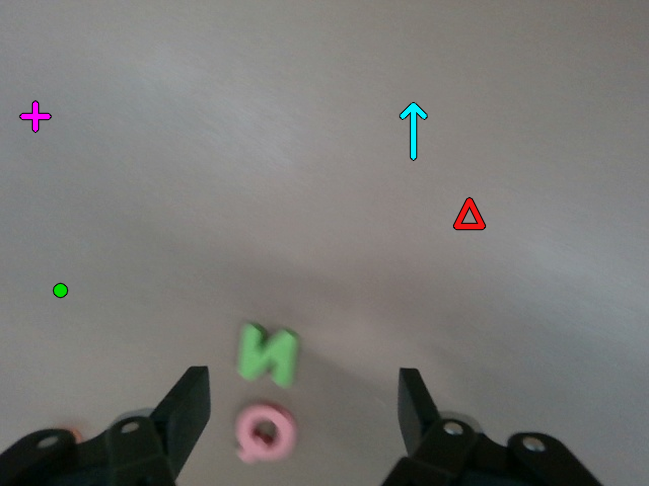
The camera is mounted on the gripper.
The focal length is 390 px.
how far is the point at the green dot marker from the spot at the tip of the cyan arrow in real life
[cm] 23.9 cm
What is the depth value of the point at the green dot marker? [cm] 24.2 cm
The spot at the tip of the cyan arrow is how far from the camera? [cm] 21.4 cm
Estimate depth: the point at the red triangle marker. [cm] 21.7 cm
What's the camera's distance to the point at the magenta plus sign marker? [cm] 23.2 cm
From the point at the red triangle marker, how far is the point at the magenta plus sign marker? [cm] 25.9 cm
